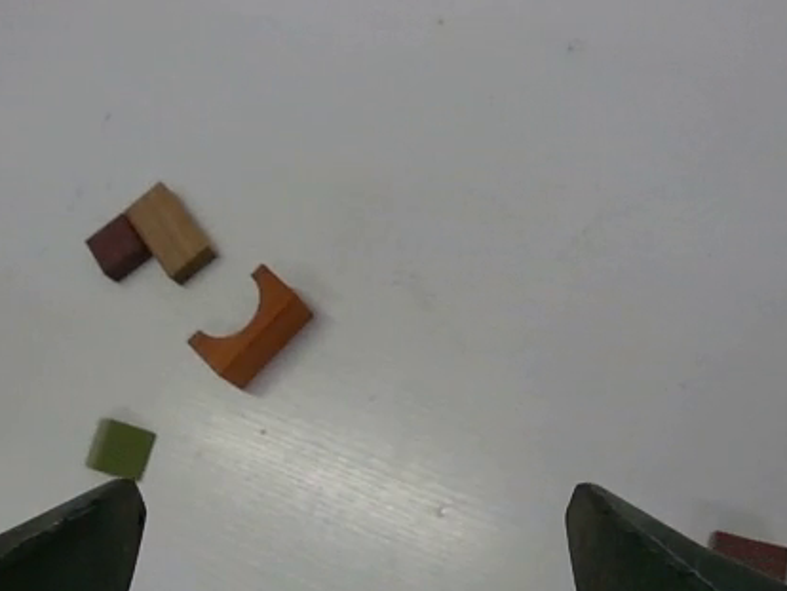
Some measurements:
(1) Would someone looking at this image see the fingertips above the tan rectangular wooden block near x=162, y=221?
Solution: no
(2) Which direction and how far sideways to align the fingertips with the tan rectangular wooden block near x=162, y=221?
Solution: 12.7cm left
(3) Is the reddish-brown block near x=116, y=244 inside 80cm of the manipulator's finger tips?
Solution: yes
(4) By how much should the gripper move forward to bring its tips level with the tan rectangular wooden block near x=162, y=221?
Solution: 28.9cm
